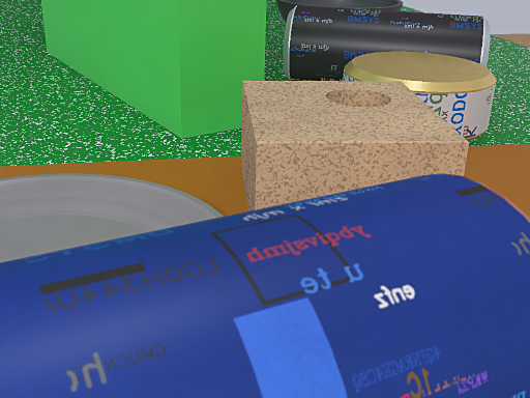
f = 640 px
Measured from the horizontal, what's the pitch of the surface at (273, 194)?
About 90°
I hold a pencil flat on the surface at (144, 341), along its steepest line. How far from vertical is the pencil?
About 65°
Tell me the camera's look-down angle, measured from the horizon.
About 24°
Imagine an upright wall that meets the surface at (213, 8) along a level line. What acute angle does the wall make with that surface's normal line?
About 90°
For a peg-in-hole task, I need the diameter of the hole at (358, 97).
About 3 cm
